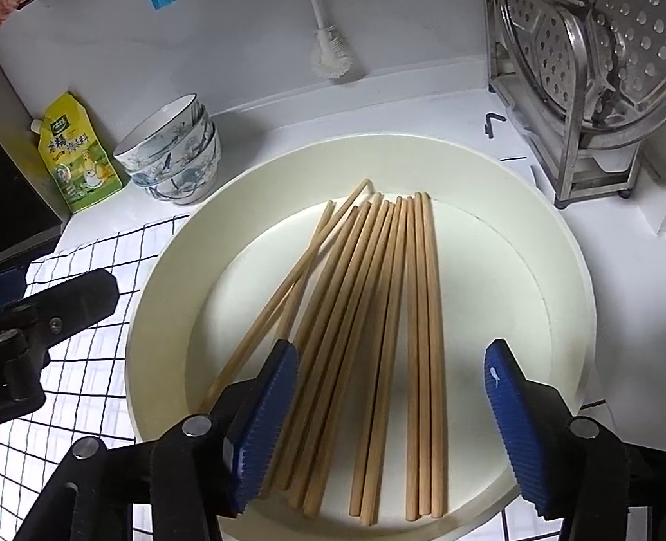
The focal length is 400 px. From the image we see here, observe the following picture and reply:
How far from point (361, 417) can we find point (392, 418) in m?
0.019

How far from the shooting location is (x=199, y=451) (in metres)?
0.073

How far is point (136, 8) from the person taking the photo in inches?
14.19

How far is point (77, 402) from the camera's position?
33.0 cm

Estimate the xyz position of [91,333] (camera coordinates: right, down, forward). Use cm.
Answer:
(-27.3, 7.1, 37.8)

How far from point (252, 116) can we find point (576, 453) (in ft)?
1.665

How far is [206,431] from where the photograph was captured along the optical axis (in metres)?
0.079

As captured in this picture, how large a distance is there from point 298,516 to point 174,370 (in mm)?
138

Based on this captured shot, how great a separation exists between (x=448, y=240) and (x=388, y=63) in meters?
0.271

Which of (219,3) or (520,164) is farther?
(219,3)

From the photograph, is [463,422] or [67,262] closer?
[463,422]

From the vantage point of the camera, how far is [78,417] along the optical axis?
31.8cm

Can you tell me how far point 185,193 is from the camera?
1.396 ft

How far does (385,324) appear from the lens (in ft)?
0.852

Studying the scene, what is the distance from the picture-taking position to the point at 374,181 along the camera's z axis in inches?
12.72

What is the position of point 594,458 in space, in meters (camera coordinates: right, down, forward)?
(0.050, 0.038, 0.059)

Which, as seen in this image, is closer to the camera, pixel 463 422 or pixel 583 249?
pixel 463 422

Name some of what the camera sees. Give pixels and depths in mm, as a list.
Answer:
- chopsticks (383, 329): 259 mm
- basin (569, 271): 193 mm
